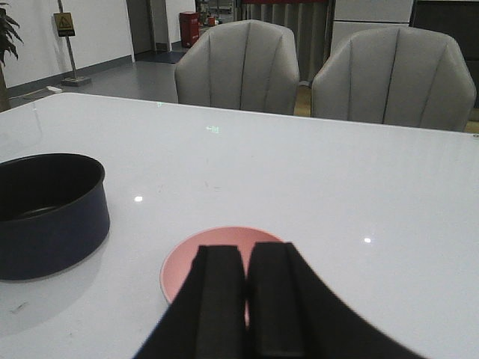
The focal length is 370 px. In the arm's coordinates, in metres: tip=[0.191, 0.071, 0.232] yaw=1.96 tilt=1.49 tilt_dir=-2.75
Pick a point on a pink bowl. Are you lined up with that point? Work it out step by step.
Pink bowl: at (177, 265)
Going straight down, the gripper lands at: (246, 271)
Gap right in the picture ≈ -0.075 m
Gap up in the picture ≈ 0.206 m
Picture right, in the arm's axes = (cos(yaw), sin(yaw)) = (cos(1.96), sin(1.96)) = (-0.379, 0.925)
Picture up, in the arm's axes = (-sin(yaw), cos(yaw)) = (-0.925, -0.379)
Move = gap right * picture right + gap up * picture up = -0.075 * (-0.379, 0.925) + 0.206 * (-0.925, -0.379) = (-0.162, -0.147) m
Target = tip + move = (0.191, 0.071) + (-0.162, -0.147) = (0.029, -0.076) m
Length of the move = sqrt((-0.162)^2 + (-0.147)^2) = 0.219 m
Lined up (within 0.02 m)? 0.219 >= 0.02, so no
